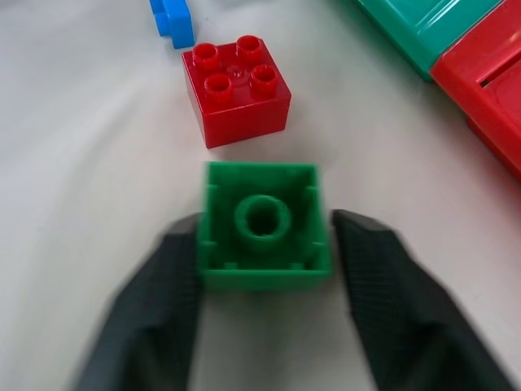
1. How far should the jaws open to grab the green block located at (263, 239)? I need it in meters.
0.034
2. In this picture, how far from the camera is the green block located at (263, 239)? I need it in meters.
0.089
